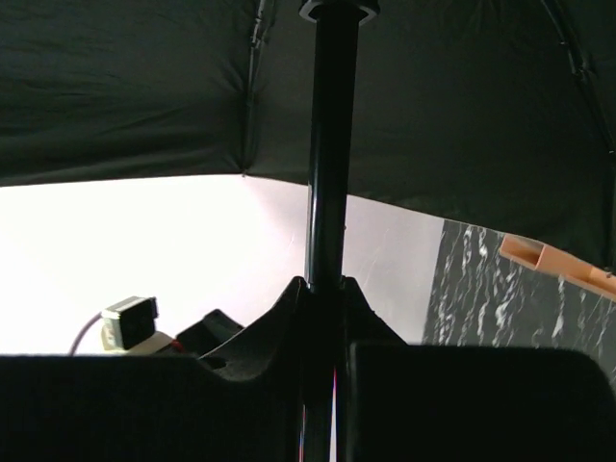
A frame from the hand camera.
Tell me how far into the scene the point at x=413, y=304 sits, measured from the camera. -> The point at x=413, y=304 sits about 955 mm away.
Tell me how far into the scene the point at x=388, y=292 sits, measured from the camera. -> The point at x=388, y=292 sits about 949 mm away.
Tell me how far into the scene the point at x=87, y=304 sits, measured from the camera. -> The point at x=87, y=304 sits about 838 mm away.
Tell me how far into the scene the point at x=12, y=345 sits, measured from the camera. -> The point at x=12, y=345 sits about 808 mm away.
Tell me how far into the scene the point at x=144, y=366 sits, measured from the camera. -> The point at x=144, y=366 sits about 35 mm away.
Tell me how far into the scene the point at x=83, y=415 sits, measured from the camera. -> The point at x=83, y=415 sits about 32 mm away.
